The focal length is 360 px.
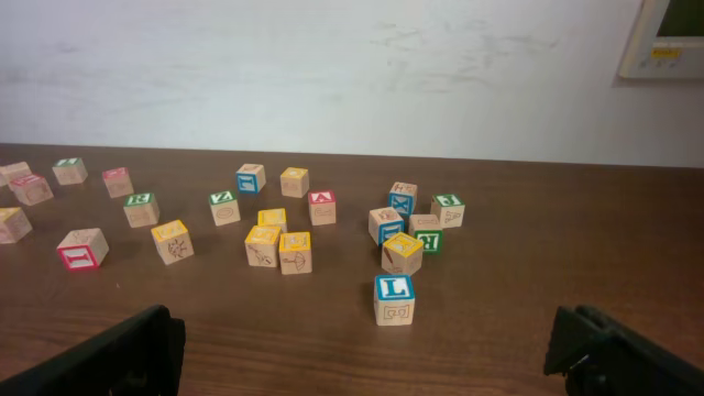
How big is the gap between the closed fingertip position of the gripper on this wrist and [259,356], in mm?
220

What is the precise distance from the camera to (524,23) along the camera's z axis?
1.653 ft

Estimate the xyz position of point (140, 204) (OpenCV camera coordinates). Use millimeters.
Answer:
(-253, 9, 430)

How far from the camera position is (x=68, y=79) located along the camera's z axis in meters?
0.621

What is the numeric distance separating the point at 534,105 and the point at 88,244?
623 mm

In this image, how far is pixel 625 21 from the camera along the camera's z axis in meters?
0.487

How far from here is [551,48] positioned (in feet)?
1.692

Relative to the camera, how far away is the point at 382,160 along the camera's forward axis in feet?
2.012

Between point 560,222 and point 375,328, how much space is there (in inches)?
11.46

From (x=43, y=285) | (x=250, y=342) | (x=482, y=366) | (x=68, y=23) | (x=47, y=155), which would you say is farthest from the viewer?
(x=47, y=155)

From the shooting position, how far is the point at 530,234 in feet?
1.391

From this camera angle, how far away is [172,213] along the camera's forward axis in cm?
46.6

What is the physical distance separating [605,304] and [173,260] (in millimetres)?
430

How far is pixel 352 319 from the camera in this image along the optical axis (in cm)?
31.3

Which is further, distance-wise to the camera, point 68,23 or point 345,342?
point 68,23

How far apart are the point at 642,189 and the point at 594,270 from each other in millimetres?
248

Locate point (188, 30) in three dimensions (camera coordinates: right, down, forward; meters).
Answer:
(-0.253, -0.263, 0.559)

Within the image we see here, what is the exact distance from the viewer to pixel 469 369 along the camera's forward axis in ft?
0.889

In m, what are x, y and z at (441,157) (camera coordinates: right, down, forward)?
(0.161, -0.068, 0.621)

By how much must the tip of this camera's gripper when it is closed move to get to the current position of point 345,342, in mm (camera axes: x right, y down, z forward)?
(-2, 85, 198)

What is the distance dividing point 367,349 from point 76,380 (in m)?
0.254

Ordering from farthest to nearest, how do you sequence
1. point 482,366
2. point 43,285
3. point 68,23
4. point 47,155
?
point 47,155 > point 68,23 > point 43,285 > point 482,366

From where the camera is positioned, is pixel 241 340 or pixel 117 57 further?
pixel 117 57

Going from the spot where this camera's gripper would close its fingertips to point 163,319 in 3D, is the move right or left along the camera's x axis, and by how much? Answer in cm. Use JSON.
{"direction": "left", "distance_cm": 4.2}

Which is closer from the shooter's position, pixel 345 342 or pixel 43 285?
pixel 345 342

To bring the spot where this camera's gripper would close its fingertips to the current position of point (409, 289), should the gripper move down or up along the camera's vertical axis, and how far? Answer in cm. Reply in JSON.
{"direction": "down", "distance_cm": 4.4}

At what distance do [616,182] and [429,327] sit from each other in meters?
0.434
